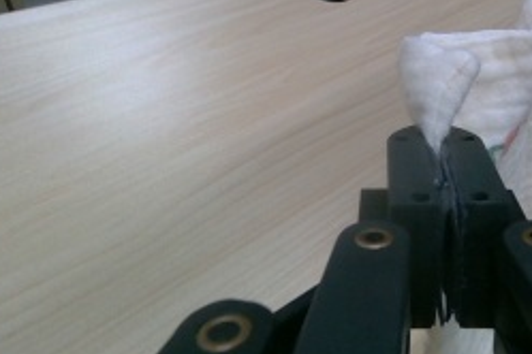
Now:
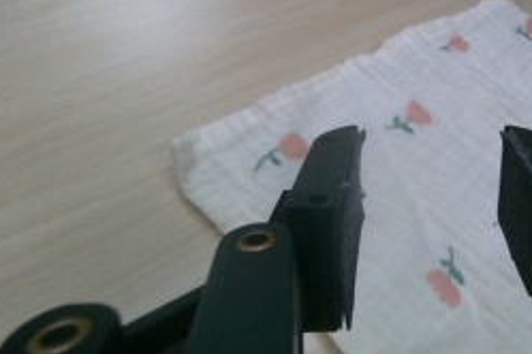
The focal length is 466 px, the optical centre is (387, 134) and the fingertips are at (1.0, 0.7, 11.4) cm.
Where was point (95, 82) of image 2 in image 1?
[77, 166]
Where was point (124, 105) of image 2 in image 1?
[102, 183]
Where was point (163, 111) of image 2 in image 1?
[135, 186]
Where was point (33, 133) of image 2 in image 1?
[26, 213]
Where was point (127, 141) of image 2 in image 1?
[105, 213]
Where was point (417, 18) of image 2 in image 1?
[352, 86]
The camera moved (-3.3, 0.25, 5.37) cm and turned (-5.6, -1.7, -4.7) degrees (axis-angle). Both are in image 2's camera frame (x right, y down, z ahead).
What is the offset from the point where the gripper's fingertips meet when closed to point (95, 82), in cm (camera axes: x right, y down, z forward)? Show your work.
In image 1: (77, 166)
Lens distortion: small
Without the rotation = (77, 166) rotated by (5.6, 1.7, 4.7) degrees = (97, 96)
Parallax in y = 96 - 82 = 14 px
Pixels from centre = 96 - 134 = -38 px
Depth = (focal length × move down - pixels from centre × move ahead) / parallax = (466 × 0.25 - (-38) × 5.37) / 14 = (116.5 - (-204.06)) / 14 = 320.56 / 14 = 22.9 cm
Right of the camera ≈ -14.5 cm
Down from the camera ≈ -2.6 cm
From the fingertips = (right, down, depth) - fingertips = (-14.5, -2.6, 22.9) - (1.0, 0.7, 11.4) = (-15.5, -3.3, 11.5) cm
Would the fingertips close on that exact spot? no
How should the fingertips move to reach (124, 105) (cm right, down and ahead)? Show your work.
In image 1: (102, 183)
Lens distortion: small
Without the rotation = (102, 183) rotated by (5.6, 1.7, 4.7) degrees = (120, 114)
Parallax in y = 114 - 105 = 9 px, too small to triangulate
Depth by eye ≈ 22.2 cm
Right of the camera = (x - centre x) × depth / focal length = (124 - 387) × 22.2 / 466 = -12.5 cm
Down from the camera = (y - centre y) × depth / focal length = (105 - 134) × 22.2 / 466 = -1.4 cm
From the fingertips = (right, down, depth) - fingertips = (-12.5, -1.4, 22.2) - (1.0, 0.7, 11.4) = (-13.5, -2.1, 10.8) cm
Would the fingertips close on that exact spot? no
